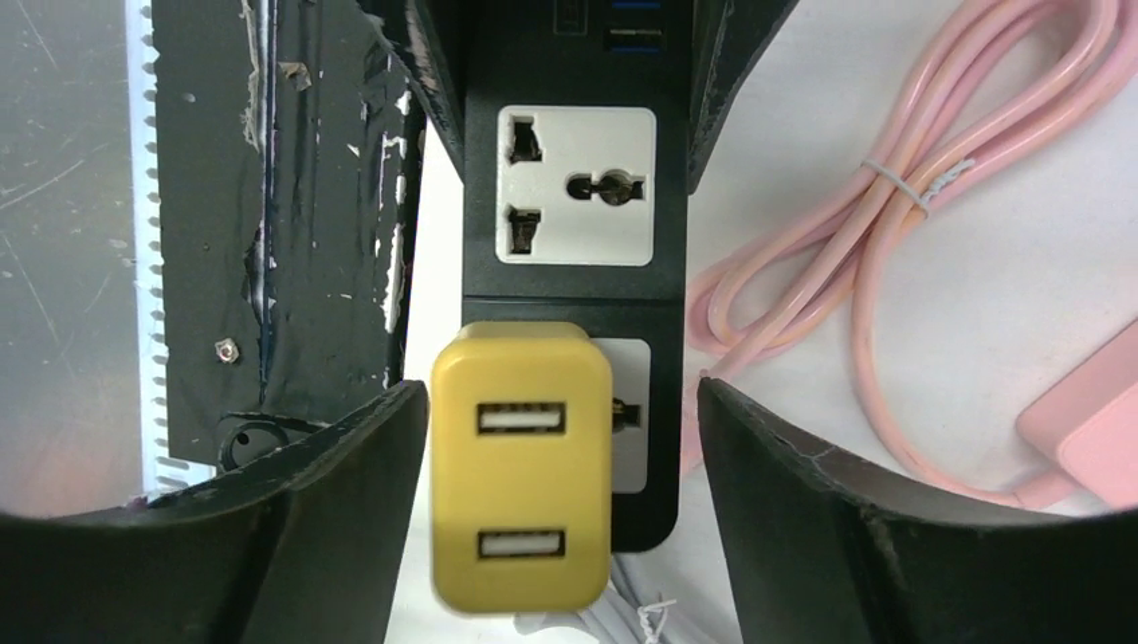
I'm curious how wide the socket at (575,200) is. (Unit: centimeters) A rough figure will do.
3 centimeters
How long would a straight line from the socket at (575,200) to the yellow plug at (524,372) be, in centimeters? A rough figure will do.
6 centimeters
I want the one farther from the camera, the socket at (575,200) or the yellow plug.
The socket
